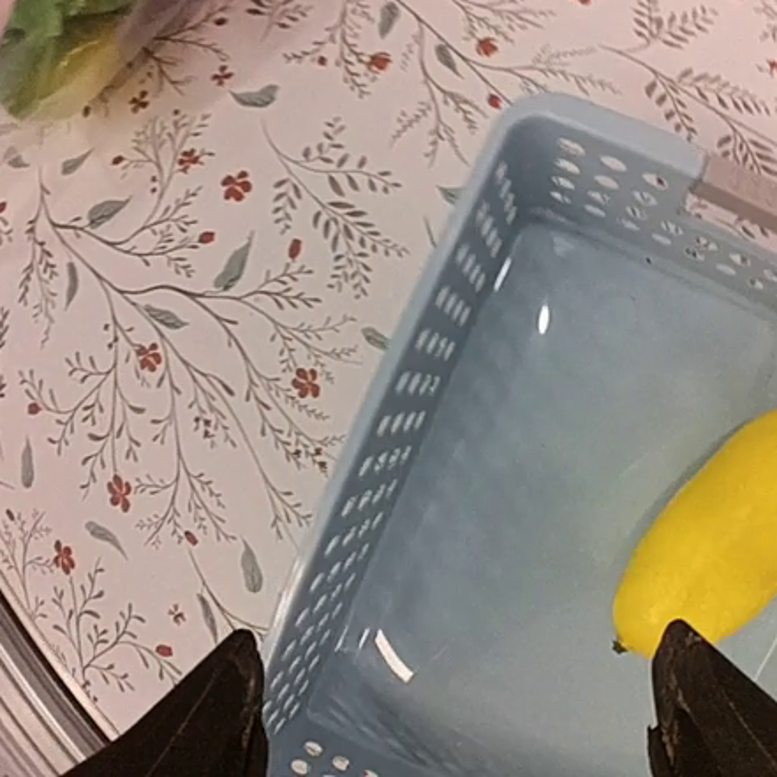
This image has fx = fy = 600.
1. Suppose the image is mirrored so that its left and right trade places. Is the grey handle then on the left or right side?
left
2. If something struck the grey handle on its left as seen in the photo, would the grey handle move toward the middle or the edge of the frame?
the edge
